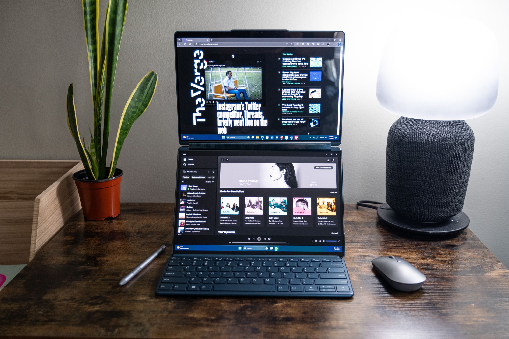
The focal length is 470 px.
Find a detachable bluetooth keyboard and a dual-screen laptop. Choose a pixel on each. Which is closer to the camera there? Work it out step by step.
Detachable bluetooth keyboard: at (255, 276), depth ≈ 72.9 cm
Dual-screen laptop: at (257, 166), depth ≈ 82.5 cm
Compare the depths: 72.9 < 82.5
Answer: detachable bluetooth keyboard
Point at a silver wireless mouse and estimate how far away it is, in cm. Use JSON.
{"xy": [399, 273], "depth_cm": 71.1}
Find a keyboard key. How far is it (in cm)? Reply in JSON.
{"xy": [245, 287], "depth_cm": 70.2}
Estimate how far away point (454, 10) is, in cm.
94.4
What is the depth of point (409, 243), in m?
0.84
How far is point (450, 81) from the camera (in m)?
0.76
